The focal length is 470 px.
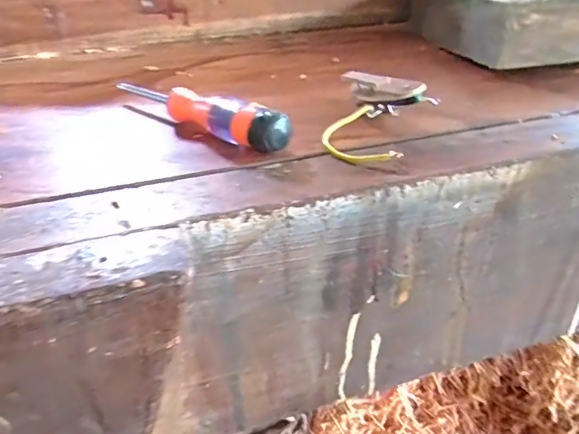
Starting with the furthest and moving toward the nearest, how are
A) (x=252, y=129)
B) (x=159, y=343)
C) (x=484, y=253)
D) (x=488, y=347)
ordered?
1. (x=488, y=347)
2. (x=484, y=253)
3. (x=252, y=129)
4. (x=159, y=343)

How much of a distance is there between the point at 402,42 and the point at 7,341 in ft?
1.67

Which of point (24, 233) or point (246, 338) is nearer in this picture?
point (24, 233)

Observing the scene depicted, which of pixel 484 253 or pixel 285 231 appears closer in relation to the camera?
pixel 285 231

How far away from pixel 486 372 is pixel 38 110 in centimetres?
64.1

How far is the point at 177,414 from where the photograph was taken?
0.34 meters

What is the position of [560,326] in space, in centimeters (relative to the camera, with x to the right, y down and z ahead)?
(25.0, 10.1, 43.8)

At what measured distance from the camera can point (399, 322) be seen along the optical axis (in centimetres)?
36.0

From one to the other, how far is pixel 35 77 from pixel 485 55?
0.46m

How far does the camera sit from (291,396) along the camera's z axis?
1.211 ft

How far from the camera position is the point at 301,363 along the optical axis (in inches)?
13.83

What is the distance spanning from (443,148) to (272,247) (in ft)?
0.46

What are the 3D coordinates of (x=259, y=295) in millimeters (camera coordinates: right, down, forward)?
(-19, 50, 302)

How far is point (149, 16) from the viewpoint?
0.57 meters

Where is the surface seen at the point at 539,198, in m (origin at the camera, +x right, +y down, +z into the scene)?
(0.176, -0.013, 0.335)

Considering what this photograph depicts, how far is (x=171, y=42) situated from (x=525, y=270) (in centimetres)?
47.9

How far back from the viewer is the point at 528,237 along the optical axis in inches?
13.90

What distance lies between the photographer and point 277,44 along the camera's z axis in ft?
1.94

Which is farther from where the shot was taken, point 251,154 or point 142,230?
point 251,154

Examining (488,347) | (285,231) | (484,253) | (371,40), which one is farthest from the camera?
(371,40)

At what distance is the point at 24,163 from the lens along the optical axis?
0.32m

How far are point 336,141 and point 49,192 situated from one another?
19.3 cm

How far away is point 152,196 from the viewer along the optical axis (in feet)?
0.93
